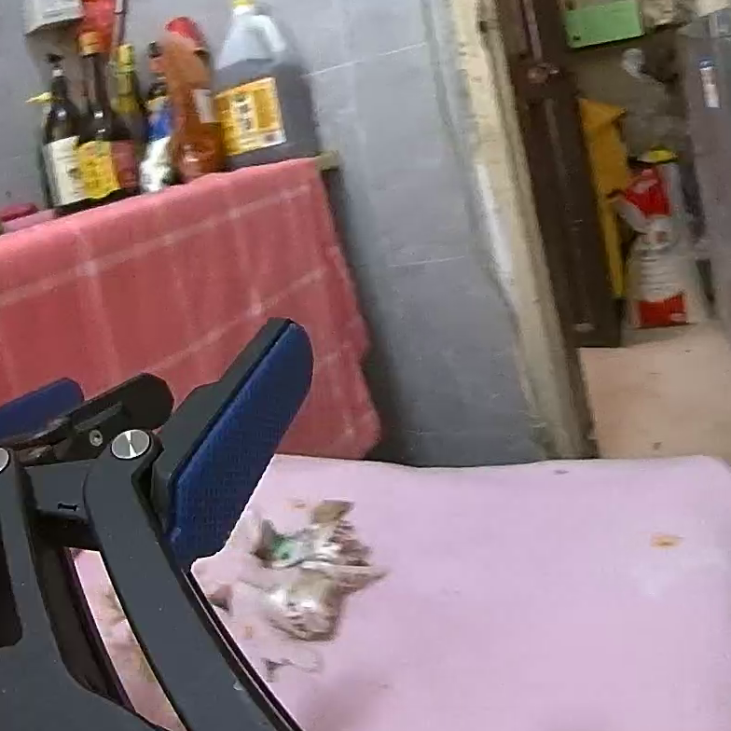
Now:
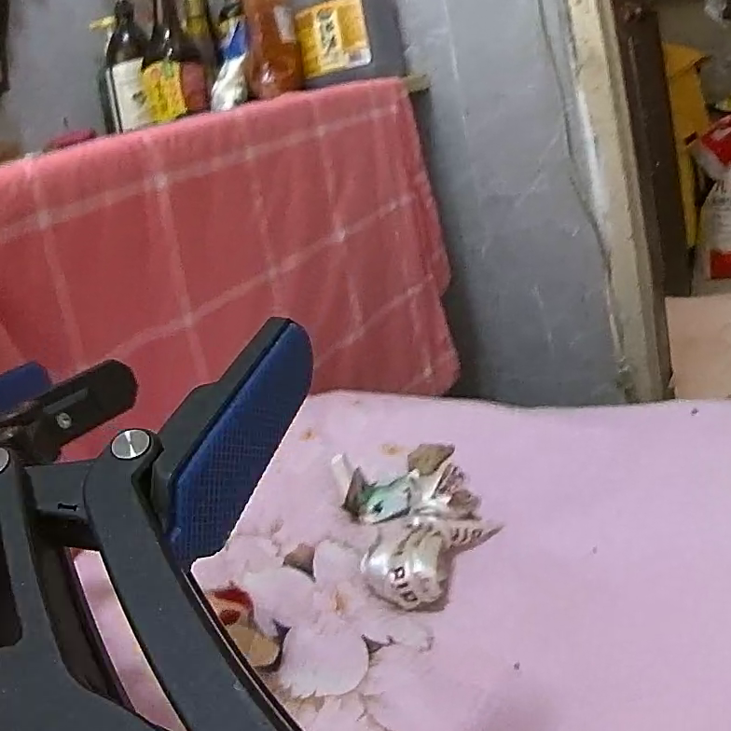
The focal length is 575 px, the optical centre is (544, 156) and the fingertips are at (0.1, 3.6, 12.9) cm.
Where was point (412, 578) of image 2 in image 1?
[303, 612]
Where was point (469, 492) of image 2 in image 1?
[359, 542]
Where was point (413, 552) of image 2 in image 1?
[305, 591]
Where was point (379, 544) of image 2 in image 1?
[280, 584]
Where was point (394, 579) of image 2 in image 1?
[288, 613]
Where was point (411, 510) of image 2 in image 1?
[308, 557]
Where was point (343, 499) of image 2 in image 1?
[254, 547]
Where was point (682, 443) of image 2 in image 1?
[549, 501]
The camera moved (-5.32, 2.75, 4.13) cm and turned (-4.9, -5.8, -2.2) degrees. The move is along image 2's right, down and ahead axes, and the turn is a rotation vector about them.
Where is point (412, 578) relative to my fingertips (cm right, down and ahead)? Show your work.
Same point in image 1: (303, 612)
Lens distortion: too large to triangulate
Depth by eye ≈ 19.9 cm
Right of the camera ≈ -5.9 cm
Down from the camera ≈ 18.7 cm
Offset = (right, down, depth) − fingertips = (-5.9, 18.7, 19.9) − (0.1, 3.6, 12.9) = (-6.0, 15.1, 7.0) cm
Between the fingers? no
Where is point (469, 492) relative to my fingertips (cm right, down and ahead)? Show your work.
Same point in image 1: (359, 542)
Lens distortion: too large to triangulate
Depth by eye ≈ 27.0 cm
Right of the camera ≈ -4.1 cm
Down from the camera ≈ 18.2 cm
Offset = (right, down, depth) − fingertips = (-4.1, 18.2, 27.0) − (0.1, 3.6, 12.9) = (-4.2, 14.6, 14.1) cm
Between the fingers? no
